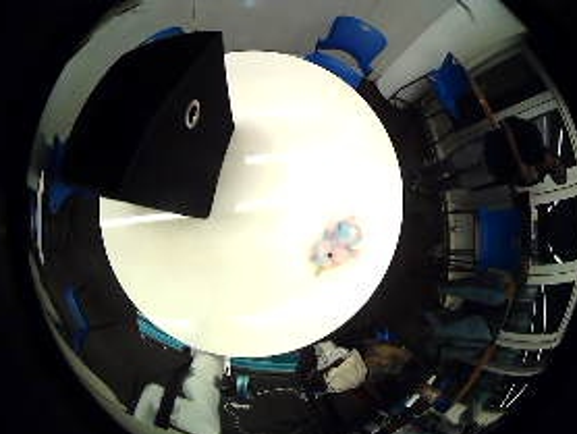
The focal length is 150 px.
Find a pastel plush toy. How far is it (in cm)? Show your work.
Pixel: (337, 243)
Edges: (312, 256), (360, 232)
Apparent span = sqrt((360 - 312)^2 + (256 - 232)^2) = 54 px
Physical span: about 14.1 cm
Depth = focal length * physical span / apparent span = 150 * 14.1 / 54 = 39.2 cm
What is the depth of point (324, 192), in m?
0.440
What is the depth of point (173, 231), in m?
0.316
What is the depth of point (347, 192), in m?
0.461
